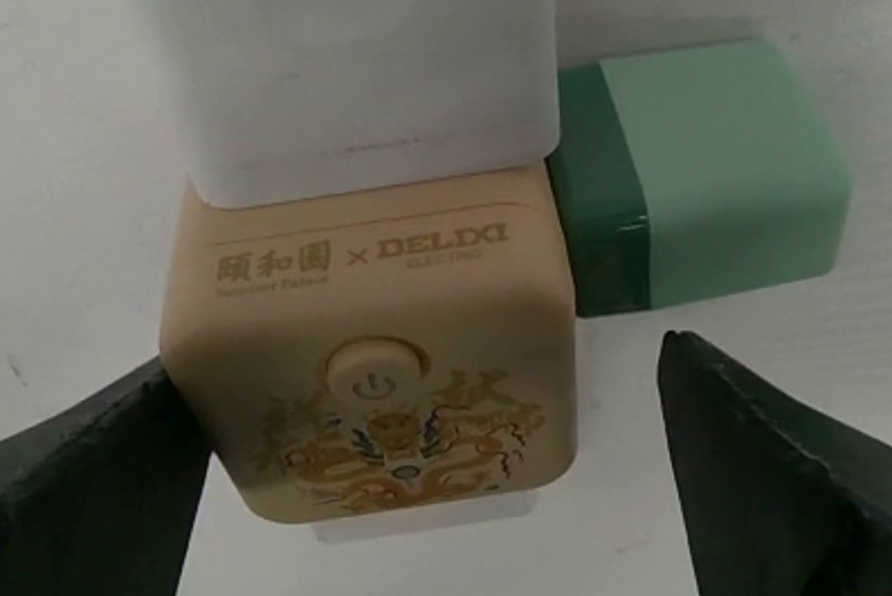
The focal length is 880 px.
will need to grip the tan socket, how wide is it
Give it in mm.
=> 54
